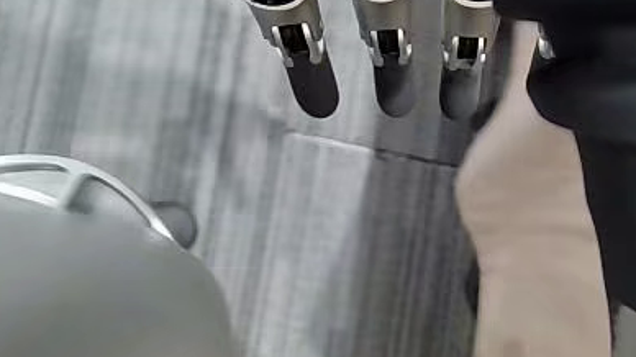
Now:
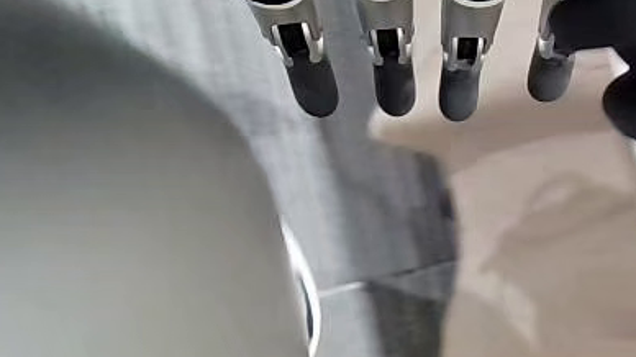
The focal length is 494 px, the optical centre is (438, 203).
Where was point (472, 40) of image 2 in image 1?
on the gripper
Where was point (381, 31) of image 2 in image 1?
on the gripper
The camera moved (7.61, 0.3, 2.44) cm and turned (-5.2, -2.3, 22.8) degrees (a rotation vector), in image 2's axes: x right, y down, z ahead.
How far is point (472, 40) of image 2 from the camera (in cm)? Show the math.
Match in image 1: it moves with the camera, so can't triangulate
Depth by eye ≈ 14.7 cm
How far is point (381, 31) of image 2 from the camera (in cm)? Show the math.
Match in image 1: it moves with the camera, so can't triangulate
Depth by eye ≈ 14.8 cm
